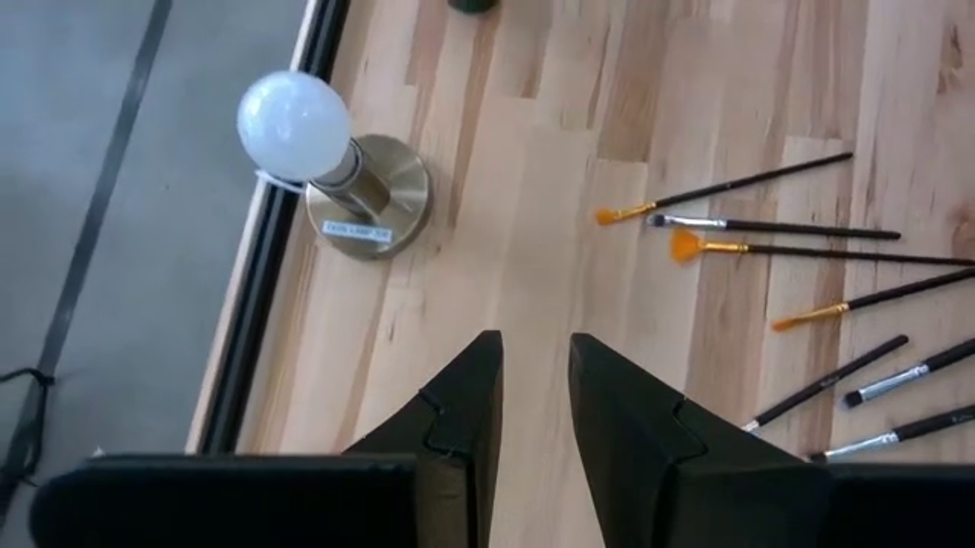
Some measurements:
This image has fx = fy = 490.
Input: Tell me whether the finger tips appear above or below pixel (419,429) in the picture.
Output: Above.
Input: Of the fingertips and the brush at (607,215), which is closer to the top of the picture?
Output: The brush at (607,215).
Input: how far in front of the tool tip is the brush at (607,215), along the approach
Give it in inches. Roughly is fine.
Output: 10in.
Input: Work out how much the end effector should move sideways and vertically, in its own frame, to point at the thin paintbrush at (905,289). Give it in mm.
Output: 249mm right / 55mm down.
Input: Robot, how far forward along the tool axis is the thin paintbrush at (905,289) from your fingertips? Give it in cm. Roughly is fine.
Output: 19cm.
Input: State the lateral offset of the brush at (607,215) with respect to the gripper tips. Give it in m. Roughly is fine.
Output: 0.07m right.
